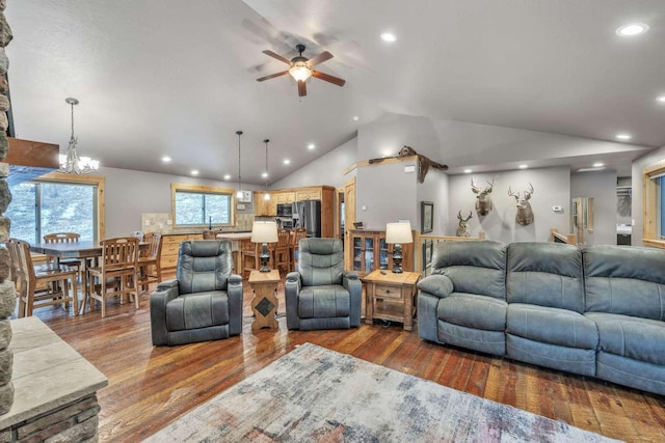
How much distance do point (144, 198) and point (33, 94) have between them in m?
3.18

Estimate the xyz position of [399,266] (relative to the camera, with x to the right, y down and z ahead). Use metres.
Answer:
(0.89, 0.59, 3.87)

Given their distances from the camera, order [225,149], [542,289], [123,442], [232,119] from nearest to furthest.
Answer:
[123,442] < [542,289] < [232,119] < [225,149]

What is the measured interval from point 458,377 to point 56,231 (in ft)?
23.8

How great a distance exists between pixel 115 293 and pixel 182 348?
5.90 ft

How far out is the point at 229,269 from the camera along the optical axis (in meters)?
3.57

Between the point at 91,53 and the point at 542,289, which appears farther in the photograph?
the point at 91,53

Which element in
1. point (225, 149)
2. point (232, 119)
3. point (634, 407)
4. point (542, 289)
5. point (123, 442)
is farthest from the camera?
point (225, 149)

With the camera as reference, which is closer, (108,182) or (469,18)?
(469,18)

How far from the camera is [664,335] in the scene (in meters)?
2.12

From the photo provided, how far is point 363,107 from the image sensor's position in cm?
591

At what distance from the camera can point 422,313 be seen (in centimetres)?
306

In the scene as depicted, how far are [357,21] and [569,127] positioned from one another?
12.1 feet

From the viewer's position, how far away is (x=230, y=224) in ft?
28.3

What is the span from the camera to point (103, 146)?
544 cm

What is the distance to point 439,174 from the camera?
6383 mm

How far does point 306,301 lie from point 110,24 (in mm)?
3659

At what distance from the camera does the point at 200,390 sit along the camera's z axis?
7.35 ft

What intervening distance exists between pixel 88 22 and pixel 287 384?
13.3ft

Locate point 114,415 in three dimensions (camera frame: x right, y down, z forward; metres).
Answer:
(-1.48, 1.32, 1.98)

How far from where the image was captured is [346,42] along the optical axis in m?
3.21

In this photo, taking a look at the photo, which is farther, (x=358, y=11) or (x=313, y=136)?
(x=313, y=136)

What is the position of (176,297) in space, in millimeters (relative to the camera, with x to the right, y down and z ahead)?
(-1716, 832, 3197)
